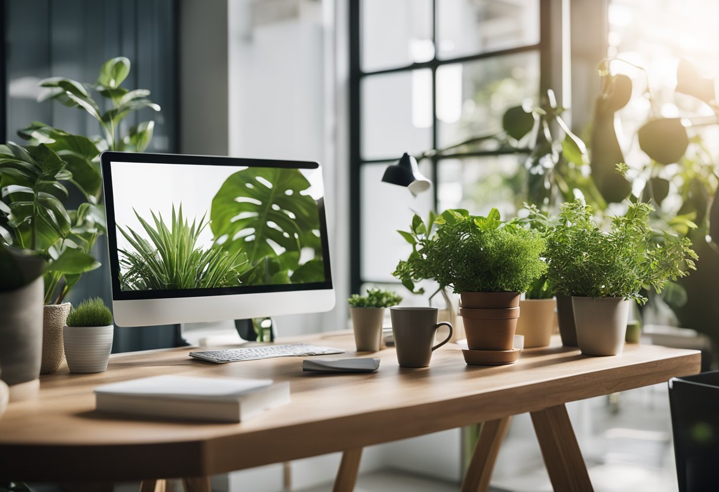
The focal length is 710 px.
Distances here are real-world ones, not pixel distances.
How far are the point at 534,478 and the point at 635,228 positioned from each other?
1.51m

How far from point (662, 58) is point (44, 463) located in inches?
91.4

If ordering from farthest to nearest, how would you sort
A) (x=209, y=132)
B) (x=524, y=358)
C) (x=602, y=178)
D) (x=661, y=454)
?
(x=209, y=132) > (x=661, y=454) > (x=602, y=178) > (x=524, y=358)

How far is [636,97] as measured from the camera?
2500mm

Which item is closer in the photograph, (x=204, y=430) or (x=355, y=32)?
(x=204, y=430)

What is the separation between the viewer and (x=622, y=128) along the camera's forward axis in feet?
8.31

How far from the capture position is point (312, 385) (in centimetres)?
128

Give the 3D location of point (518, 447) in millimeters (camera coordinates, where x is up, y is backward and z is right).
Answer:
(-793, -2801, 623)

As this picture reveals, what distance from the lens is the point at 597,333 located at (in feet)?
5.40

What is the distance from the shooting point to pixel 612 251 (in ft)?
5.26

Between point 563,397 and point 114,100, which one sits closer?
point 563,397

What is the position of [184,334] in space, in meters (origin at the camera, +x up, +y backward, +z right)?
(-0.24, -1.94, -0.48)

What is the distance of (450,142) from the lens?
3088 millimetres

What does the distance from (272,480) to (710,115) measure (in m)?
2.19

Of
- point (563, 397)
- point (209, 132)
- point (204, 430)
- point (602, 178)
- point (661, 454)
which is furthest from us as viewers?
point (209, 132)

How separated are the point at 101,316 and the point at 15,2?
1.71 meters

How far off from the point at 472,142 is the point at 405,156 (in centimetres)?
63

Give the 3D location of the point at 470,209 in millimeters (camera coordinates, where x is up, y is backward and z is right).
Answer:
(152, -2984, 464)

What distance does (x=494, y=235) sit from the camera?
4.94 feet

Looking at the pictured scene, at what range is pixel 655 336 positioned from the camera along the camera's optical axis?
2.48 meters

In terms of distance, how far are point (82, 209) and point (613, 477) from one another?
2.02 meters

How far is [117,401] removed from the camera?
105 centimetres

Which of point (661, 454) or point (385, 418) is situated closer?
point (385, 418)
